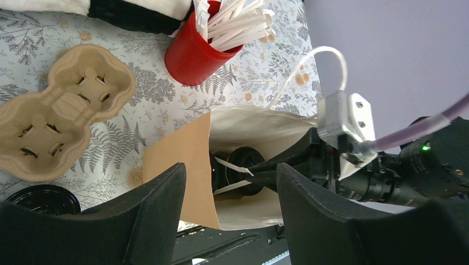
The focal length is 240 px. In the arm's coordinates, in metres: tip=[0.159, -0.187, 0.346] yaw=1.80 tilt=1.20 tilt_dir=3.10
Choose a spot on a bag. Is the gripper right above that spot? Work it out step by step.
Bag: pixel (189, 146)
Going straight down, the gripper lands at: (124, 182)
Offset right in the picture ≈ 0.017 m
Offset up in the picture ≈ 0.030 m
Picture right, in the arm's axes = (cos(yaw), sin(yaw)) = (cos(1.80), sin(1.80)) = (-0.227, 0.974)
Picture up, in the arm's axes = (-sin(yaw), cos(yaw)) = (-0.974, -0.227)
Move = offset right · picture right + offset up · picture up = 0.017 · (-0.227, 0.974) + 0.030 · (-0.974, -0.227) = (-0.033, 0.010) m
New position = tip + move = (0.159, -0.187) + (-0.033, 0.010) = (0.126, -0.177) m
Distance to move = √((-0.033)² + 0.010²) = 0.034 m
Lined up (within 0.02 m)? 0.034 ≥ 0.02, so no
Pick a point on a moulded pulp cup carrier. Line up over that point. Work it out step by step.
Moulded pulp cup carrier: pixel (56, 110)
Going straight down, the gripper lands at: (124, 182)
Offset right in the picture ≈ -0.111 m
Offset up in the picture ≈ 0.093 m
Picture right, in the arm's axes = (cos(yaw), sin(yaw)) = (cos(1.80), sin(1.80)) = (-0.227, 0.974)
Picture up, in the arm's axes = (-sin(yaw), cos(yaw)) = (-0.974, -0.227)
Move = offset right · picture right + offset up · picture up = -0.111 · (-0.227, 0.974) + 0.093 · (-0.974, -0.227) = (-0.065, -0.129) m
New position = tip + move = (0.159, -0.187) + (-0.065, -0.129) = (0.094, -0.316) m
Distance to move = √((-0.065)² + (-0.129)²) = 0.144 m
Lined up before moving (within 0.02 m)? 0.144 ≥ 0.02, so no
